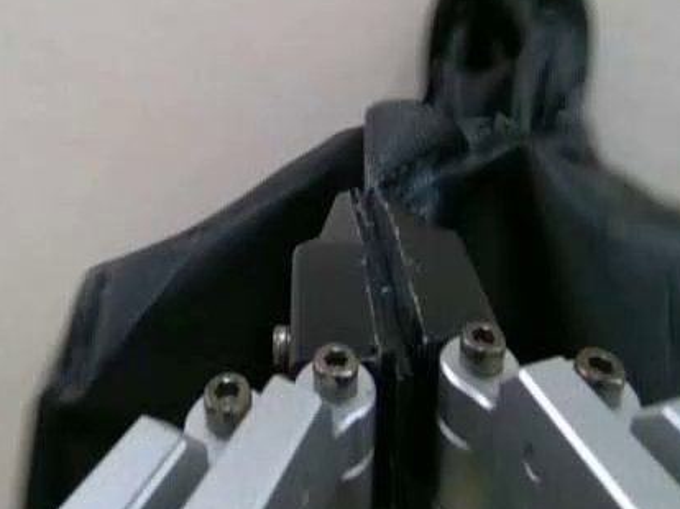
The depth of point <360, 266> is 11cm.
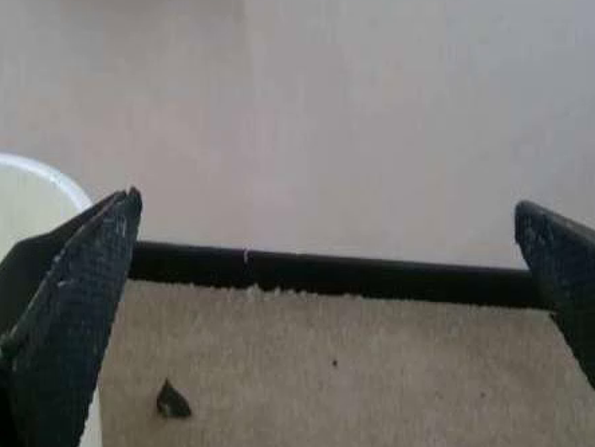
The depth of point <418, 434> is 53cm.
